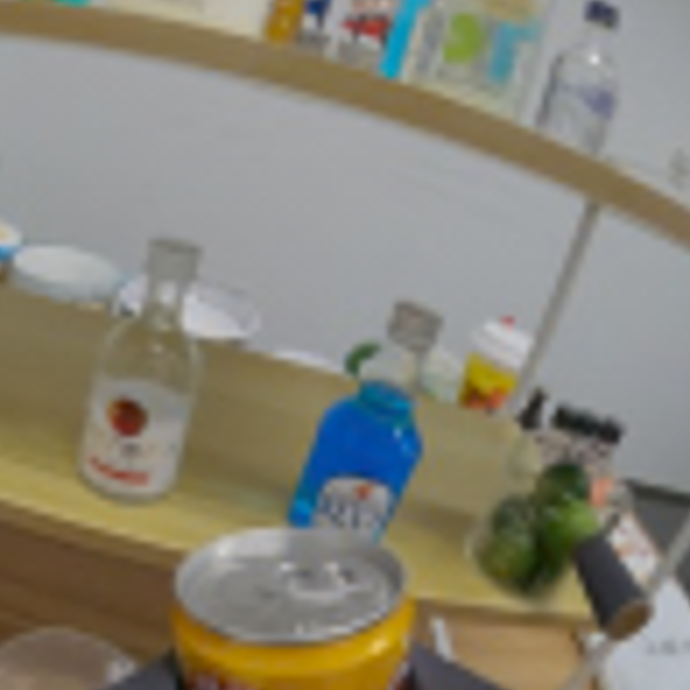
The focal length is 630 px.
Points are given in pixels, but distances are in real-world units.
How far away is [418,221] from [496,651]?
173.2 cm

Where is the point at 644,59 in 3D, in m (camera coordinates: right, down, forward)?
(1.116, -1.028, 1.868)

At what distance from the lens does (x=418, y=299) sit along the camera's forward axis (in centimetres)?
213.1

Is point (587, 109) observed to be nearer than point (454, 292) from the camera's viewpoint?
Yes

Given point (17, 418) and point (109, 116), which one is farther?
point (109, 116)

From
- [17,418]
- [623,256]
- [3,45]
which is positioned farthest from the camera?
[623,256]

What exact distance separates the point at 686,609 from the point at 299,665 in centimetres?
60.3

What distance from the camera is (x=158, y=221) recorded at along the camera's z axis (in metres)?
1.943

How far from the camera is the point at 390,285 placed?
2.103m

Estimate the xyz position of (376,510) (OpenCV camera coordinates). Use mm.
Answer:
(13, 62, 224)

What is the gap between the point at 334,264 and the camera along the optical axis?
2.057 meters

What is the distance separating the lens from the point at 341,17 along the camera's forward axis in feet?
5.734

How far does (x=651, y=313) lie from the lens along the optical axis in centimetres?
224.0

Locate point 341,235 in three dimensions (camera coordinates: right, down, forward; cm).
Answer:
(-0.7, -36.2, 202.3)

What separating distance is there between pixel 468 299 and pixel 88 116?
143.6 cm

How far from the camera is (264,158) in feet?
6.233

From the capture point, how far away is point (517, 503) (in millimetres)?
243

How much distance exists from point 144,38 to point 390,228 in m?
1.918

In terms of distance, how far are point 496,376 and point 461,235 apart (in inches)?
57.12

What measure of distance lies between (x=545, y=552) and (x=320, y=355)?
1952 mm

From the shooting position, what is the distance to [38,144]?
5.869 feet

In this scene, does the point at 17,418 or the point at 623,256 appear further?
the point at 623,256

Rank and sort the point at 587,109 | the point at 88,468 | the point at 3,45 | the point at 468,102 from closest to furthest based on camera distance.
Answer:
the point at 468,102
the point at 88,468
the point at 587,109
the point at 3,45
